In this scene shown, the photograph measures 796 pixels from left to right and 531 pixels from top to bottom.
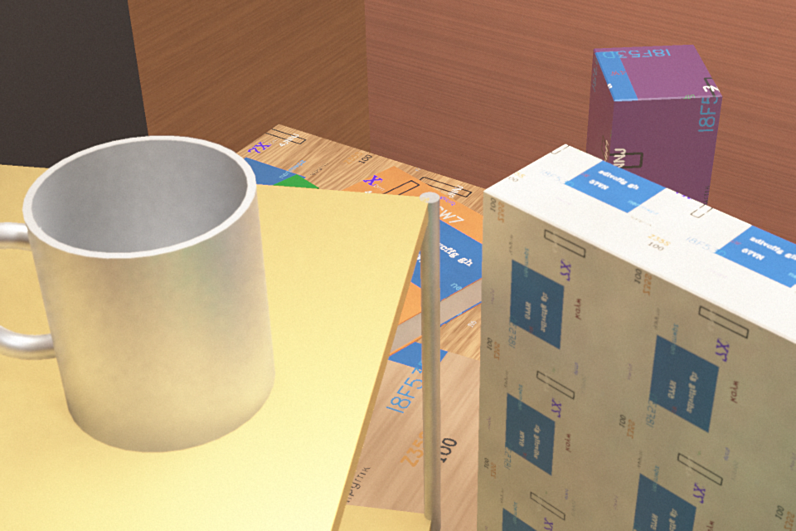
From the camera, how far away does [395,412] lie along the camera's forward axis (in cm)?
84.0

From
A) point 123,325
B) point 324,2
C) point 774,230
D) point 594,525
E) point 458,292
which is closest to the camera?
point 123,325

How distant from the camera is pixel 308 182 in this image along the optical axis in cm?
105.5

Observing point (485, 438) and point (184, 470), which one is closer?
point (184, 470)

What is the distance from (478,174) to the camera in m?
1.284

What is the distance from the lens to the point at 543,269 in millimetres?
519

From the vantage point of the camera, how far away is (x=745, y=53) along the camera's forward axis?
105.4 centimetres

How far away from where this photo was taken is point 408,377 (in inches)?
34.26

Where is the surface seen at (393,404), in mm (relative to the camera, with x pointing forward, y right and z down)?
(847, -3, 94)

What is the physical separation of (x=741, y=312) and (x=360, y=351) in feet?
0.517

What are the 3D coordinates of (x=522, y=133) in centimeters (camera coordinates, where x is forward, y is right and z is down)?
(122.6, 12.2, -12.9)

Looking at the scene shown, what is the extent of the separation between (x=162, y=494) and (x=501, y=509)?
0.214 meters

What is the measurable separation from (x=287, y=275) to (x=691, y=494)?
0.200 m

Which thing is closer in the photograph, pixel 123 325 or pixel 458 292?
pixel 123 325

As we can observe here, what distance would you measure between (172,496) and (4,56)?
0.756 meters

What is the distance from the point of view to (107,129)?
1.252 metres

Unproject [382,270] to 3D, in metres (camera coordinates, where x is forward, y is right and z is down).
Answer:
(0.571, -0.007, 0.002)

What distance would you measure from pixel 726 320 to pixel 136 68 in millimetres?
915

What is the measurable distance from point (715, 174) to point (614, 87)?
0.377 meters

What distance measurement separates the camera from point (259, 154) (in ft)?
3.697

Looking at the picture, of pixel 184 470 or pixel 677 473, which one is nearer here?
pixel 184 470

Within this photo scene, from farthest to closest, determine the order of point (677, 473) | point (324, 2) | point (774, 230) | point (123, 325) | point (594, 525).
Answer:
point (324, 2) > point (774, 230) > point (594, 525) > point (677, 473) > point (123, 325)

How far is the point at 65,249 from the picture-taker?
430 mm
